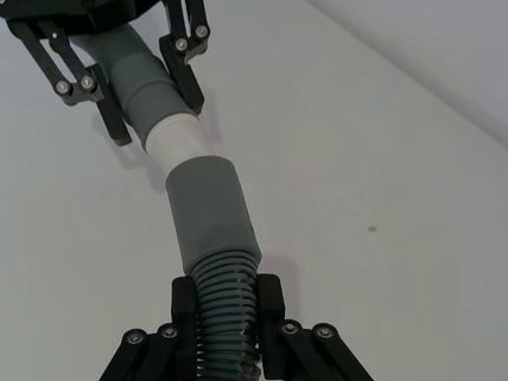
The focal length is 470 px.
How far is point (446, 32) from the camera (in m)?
0.36
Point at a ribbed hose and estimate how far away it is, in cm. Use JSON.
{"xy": [226, 275], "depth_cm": 16.1}
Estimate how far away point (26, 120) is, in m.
0.34
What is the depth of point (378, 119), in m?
0.36
